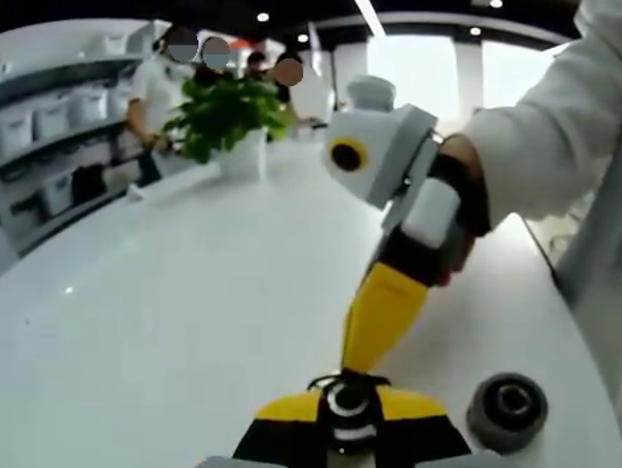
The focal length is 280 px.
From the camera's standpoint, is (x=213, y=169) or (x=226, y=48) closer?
(x=213, y=169)

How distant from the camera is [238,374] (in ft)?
0.511

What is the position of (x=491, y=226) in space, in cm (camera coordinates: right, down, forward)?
(13.4, -0.9, 18.0)

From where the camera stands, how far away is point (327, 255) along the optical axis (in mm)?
288

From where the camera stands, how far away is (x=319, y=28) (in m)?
4.043

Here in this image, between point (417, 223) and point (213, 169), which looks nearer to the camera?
point (417, 223)

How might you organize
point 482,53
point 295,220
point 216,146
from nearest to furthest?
point 295,220
point 216,146
point 482,53

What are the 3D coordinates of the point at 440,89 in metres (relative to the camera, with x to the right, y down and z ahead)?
(2.188, -2.637, 4.158)

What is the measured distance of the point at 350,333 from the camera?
0.405ft

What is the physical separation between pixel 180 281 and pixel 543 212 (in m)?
0.353

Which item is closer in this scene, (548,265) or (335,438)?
(335,438)

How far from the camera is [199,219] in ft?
1.531

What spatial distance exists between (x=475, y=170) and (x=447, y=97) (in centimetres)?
519.1

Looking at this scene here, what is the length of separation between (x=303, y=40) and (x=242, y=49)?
5.394 ft

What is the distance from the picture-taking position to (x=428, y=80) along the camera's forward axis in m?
4.171

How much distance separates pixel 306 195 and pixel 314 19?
469.7cm

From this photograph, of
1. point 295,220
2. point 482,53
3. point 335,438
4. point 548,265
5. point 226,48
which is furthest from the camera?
point 482,53

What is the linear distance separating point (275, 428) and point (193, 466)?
81mm

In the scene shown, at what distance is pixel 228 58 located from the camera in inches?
116.08

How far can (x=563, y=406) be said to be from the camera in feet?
0.280

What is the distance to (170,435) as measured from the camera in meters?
0.113

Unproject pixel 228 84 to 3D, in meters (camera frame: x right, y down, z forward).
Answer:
(-0.225, -0.396, 0.648)

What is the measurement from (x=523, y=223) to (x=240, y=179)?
2.203 feet
